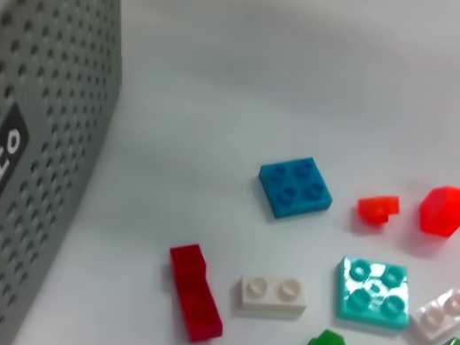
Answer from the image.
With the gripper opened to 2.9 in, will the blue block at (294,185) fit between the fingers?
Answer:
yes
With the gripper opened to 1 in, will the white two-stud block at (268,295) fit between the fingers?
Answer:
yes
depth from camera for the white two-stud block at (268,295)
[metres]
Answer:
0.260
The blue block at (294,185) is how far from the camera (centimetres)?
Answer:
29.7
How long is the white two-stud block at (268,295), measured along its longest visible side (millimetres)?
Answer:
31
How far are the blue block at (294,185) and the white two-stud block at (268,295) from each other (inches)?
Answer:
2.7
